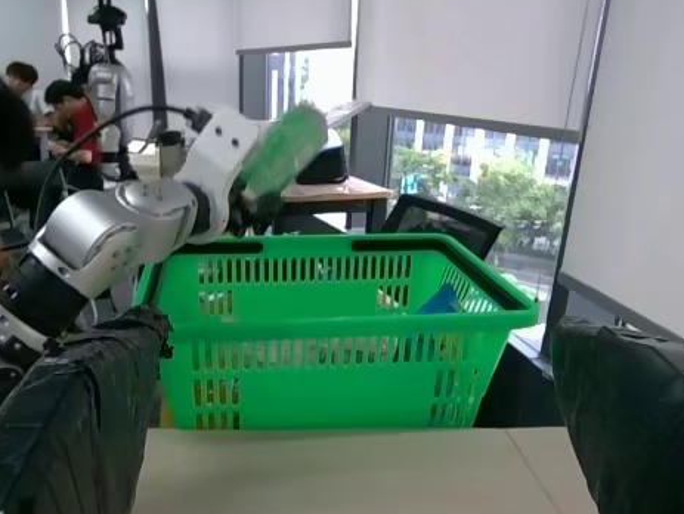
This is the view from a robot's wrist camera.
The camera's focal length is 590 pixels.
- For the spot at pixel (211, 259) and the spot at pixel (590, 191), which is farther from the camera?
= spot at pixel (590, 191)
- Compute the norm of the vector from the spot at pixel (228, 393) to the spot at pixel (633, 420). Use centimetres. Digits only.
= 53.5
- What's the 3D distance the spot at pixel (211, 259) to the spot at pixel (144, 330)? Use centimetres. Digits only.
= 73.4
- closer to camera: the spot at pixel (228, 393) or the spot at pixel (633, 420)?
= spot at pixel (633, 420)
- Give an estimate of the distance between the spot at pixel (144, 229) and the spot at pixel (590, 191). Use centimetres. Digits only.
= 96.3
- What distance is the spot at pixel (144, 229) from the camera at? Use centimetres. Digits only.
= 37.8
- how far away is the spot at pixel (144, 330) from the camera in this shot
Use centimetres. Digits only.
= 9.2
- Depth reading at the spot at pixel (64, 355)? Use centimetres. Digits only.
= 7.3
